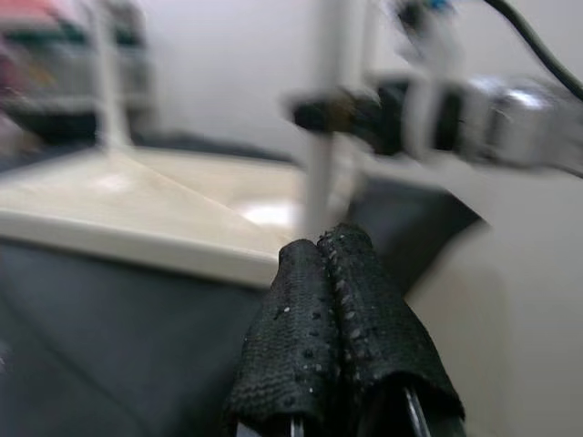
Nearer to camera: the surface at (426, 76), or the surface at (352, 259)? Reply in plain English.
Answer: Measured from the camera, the closer of the surface at (426, 76) and the surface at (352, 259) is the surface at (352, 259).
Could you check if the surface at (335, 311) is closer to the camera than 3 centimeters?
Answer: No
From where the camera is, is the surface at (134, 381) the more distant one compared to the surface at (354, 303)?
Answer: Yes
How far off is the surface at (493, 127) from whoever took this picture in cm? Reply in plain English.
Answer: Measured from the camera, the surface at (493, 127) is 23.9 centimeters away.
